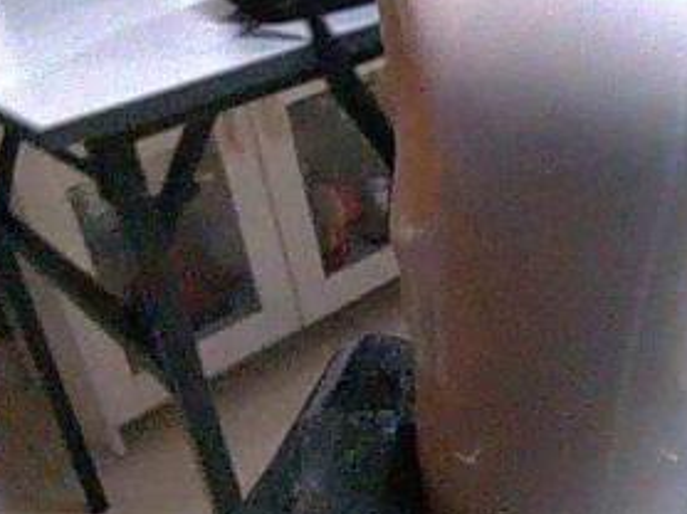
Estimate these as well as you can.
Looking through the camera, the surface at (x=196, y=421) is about 74.2 cm away.
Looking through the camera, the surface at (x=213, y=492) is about 75.1 cm away.
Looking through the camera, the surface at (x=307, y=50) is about 70.3 cm away.
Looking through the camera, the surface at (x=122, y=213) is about 69.5 cm away.
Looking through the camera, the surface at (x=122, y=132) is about 67.2 cm away.
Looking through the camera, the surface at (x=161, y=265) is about 71.4 cm away.
